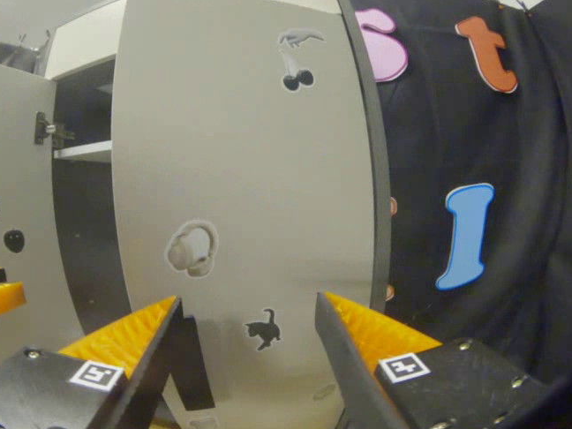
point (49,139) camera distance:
336 mm
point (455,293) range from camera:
658 mm
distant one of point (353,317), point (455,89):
Point (455,89)
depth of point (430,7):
487 mm
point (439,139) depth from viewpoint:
571 mm
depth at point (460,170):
583 mm
